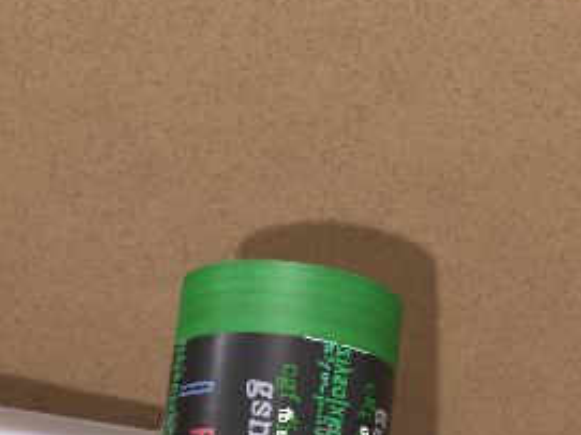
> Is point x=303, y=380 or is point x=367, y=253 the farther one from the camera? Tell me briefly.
My answer is point x=367, y=253.
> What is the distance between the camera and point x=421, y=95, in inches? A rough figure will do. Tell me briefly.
19 in from the camera.
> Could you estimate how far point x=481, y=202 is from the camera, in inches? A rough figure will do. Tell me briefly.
20 in.
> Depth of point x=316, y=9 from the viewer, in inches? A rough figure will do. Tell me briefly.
Its depth is about 19 in.
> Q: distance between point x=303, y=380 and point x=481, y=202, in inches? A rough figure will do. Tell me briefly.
Somewhere around 4 in.
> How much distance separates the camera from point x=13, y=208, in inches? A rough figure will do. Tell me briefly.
It's 20 in away.
